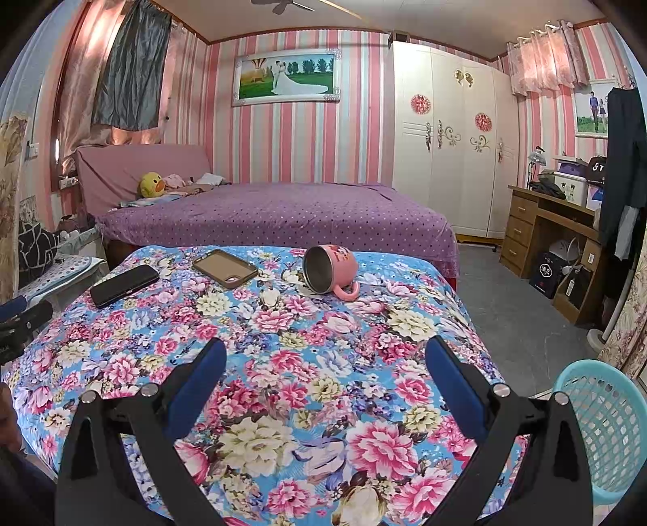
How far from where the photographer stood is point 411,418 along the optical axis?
0.186m

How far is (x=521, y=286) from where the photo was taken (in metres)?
1.490

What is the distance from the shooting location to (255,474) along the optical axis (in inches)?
5.34

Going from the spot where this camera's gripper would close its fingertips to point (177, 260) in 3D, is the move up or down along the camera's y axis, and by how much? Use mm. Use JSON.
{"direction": "up", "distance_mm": 48}

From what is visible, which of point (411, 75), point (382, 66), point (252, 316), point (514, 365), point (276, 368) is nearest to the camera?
point (276, 368)

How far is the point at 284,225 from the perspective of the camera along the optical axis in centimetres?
106.0

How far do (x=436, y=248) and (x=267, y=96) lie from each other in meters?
2.708

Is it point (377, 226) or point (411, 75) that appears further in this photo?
point (411, 75)

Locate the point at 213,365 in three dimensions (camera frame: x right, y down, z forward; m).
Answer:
(-0.046, 0.042, 0.091)

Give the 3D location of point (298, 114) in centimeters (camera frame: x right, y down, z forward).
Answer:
(-30.3, -179.6, 256.0)

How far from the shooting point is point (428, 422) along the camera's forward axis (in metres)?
0.179

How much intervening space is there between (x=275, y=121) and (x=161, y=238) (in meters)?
2.197

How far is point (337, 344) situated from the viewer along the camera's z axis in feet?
0.953

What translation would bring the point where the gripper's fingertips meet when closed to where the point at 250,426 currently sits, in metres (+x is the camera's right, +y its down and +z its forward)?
(-0.065, 0.105, 0.050)

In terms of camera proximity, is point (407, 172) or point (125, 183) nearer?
point (125, 183)

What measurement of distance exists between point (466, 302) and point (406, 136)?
1658 mm

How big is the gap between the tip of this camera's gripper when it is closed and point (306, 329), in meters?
0.193

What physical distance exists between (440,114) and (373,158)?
1.007m

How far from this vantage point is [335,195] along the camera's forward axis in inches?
60.60

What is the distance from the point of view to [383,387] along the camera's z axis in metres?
0.225

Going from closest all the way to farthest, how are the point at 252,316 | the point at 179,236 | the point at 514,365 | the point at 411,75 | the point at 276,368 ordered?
the point at 276,368 → the point at 252,316 → the point at 514,365 → the point at 179,236 → the point at 411,75

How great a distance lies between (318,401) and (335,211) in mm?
971

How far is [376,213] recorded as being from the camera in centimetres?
108.8

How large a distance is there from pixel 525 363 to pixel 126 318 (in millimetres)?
1381

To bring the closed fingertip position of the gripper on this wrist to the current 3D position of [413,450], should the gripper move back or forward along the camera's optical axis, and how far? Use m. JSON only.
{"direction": "forward", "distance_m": 0.027}

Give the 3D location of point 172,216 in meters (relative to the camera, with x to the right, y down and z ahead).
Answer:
(-0.796, -0.256, 1.112)

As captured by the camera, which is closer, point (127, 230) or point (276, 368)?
point (276, 368)
